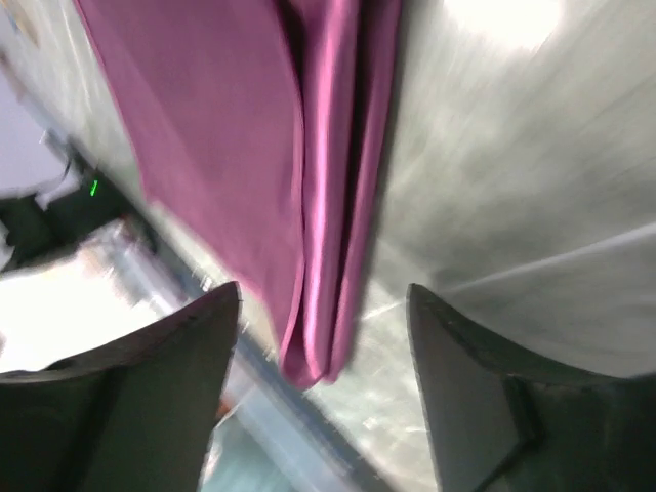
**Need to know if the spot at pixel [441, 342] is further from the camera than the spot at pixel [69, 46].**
no

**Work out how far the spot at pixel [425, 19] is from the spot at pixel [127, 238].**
20.9 inches

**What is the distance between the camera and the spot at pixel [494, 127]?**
4.0 inches

